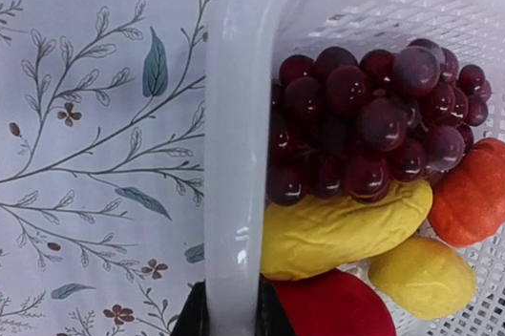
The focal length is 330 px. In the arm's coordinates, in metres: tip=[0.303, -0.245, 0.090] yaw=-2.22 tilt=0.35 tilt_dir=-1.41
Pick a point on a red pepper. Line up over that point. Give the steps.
Red pepper: at (341, 320)
Spot straight below the gripper: (193, 194)
Error right in the picture ≈ 0.049 m
Error up in the picture ≈ -0.033 m
Picture right, in the arm's axes = (cos(yaw), sin(yaw)) = (cos(-2.22), sin(-2.22)) = (-0.605, -0.797)
Picture up, in the arm's axes = (-sin(yaw), cos(yaw)) = (0.797, -0.605)
Move = error right × picture right + error up × picture up = 0.049 × (-0.605, -0.797) + (-0.033) × (0.797, -0.605) = (-0.056, -0.019) m
Goal = tip + move = (0.303, -0.245) + (-0.056, -0.019) = (0.247, -0.264) m
Length of the move = √((-0.056)² + (-0.019)²) = 0.059 m
Lined up before moving (within 0.02 m)? 0.059 ≥ 0.02, so no
